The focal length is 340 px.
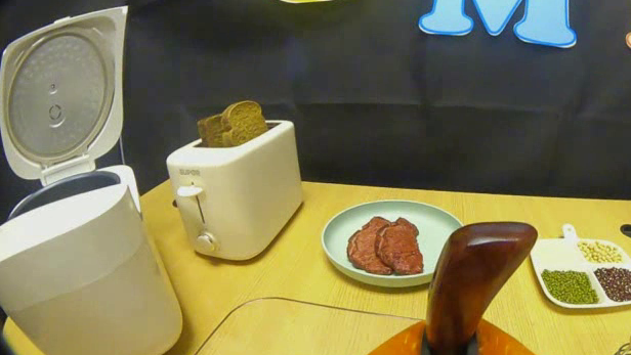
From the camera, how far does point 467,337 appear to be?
9.5 cm

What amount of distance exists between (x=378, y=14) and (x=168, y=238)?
654 mm

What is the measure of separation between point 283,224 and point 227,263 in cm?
11.9

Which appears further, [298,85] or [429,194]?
[298,85]

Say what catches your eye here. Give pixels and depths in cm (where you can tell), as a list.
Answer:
- wooden spoon (471, 274): 8.3 cm
- rice cooker (78, 291)
- white toaster (235, 187): 42.4 cm
- pale green plate (362, 219): 52.5 cm
- white divided dish (589, 270): 29.5 cm

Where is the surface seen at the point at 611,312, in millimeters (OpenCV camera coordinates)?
(316, 185, 229)

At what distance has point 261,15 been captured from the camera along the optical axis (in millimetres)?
733

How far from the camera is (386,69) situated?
0.674 metres

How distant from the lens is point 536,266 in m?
0.336

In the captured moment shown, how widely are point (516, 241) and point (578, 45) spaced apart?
71.7cm

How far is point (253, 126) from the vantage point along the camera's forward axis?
492 mm

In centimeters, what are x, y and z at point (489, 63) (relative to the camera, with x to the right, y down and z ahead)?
(34.3, -28.0, 58.1)

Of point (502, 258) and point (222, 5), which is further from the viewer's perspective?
point (222, 5)

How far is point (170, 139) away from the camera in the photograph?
95.9cm

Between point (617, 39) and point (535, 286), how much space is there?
650 millimetres

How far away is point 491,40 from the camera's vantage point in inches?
22.12

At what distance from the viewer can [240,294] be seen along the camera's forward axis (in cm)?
39.5

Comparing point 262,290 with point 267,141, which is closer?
point 262,290
